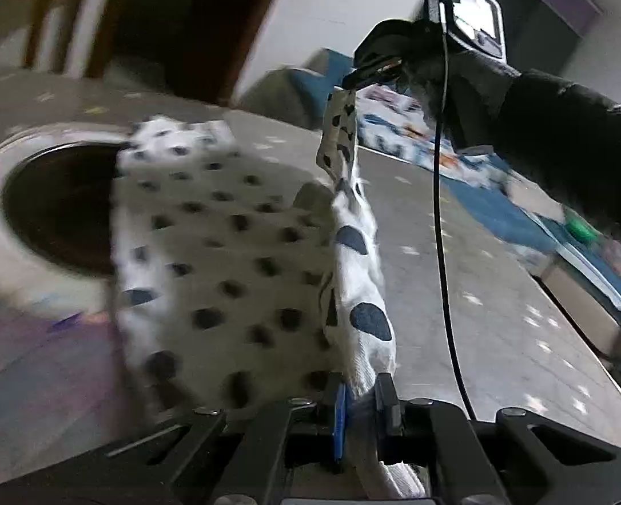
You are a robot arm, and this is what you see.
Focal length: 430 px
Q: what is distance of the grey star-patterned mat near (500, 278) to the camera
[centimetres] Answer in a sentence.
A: Along the camera's viewing axis, the grey star-patterned mat near (500, 278) is 51.9 centimetres out.
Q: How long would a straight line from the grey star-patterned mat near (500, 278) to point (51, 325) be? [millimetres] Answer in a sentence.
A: The grey star-patterned mat near (500, 278) and point (51, 325) are 505 millimetres apart.
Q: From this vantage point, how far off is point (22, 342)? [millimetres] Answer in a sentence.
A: From the viewpoint of this photo, point (22, 342) is 196 millimetres away.
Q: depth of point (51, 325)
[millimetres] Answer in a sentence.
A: Looking through the camera, point (51, 325) is about 215 millimetres away.
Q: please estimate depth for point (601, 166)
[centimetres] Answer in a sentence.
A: The distance from the camera to point (601, 166) is 25.9 centimetres.
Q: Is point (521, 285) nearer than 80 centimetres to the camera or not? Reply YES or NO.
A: YES
